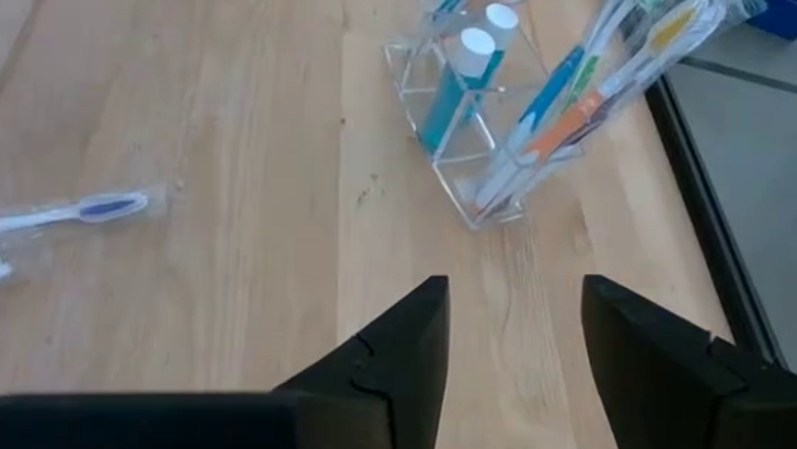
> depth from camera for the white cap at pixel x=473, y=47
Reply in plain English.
In this image, the depth of the white cap at pixel x=473, y=47 is roughly 0.290 meters.
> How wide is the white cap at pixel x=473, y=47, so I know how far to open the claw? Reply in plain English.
The physical width of the white cap at pixel x=473, y=47 comes out to 0.022 meters.
